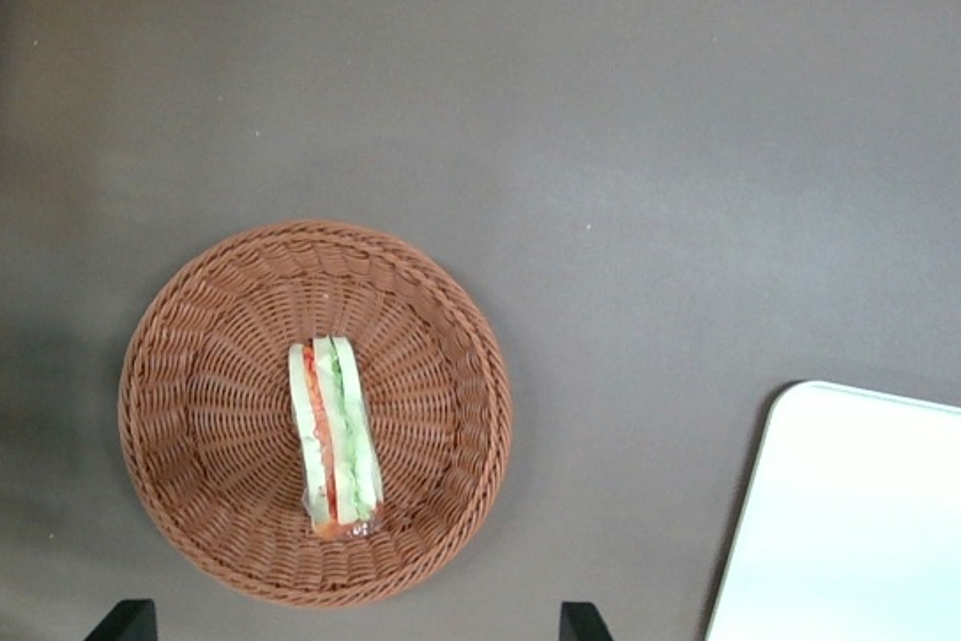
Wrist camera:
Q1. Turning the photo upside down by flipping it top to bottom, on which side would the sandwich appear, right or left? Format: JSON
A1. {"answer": "left"}

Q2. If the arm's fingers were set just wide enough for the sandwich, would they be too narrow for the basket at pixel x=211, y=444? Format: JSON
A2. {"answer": "yes"}

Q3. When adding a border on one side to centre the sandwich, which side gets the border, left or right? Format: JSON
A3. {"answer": "left"}

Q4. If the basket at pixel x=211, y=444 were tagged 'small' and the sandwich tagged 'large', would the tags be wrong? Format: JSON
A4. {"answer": "yes"}

